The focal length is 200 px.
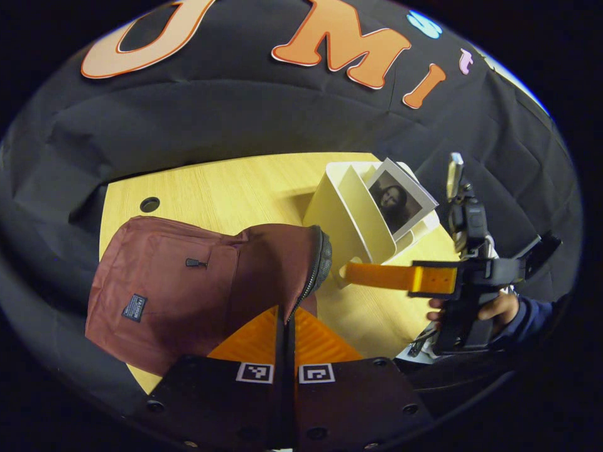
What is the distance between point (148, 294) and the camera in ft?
0.776

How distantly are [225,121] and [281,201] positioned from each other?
28.9cm

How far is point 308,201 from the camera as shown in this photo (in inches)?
23.08

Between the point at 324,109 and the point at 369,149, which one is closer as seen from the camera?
the point at 324,109

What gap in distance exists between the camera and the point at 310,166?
0.699 meters

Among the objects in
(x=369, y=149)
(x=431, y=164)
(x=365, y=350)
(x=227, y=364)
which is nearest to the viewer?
(x=227, y=364)

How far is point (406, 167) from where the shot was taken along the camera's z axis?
575mm

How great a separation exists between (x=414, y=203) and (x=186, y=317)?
50.6 centimetres

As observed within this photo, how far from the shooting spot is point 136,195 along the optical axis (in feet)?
1.358

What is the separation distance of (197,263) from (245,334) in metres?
0.255

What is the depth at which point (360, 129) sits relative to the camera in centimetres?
66.0

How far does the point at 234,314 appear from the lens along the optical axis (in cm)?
26.3

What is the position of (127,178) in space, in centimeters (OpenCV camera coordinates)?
(-52.5, -17.1, 42.6)

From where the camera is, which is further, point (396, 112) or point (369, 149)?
point (369, 149)

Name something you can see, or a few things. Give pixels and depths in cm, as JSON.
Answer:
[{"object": "schoolbag", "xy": [175, 289], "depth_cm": 26.7}, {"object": "pale wood-grain counter", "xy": [251, 188], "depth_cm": 55.0}]

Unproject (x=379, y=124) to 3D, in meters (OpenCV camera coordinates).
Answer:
(0.313, -0.447, 0.655)

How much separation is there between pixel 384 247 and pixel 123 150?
2.221 ft

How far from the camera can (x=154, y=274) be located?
25.8cm
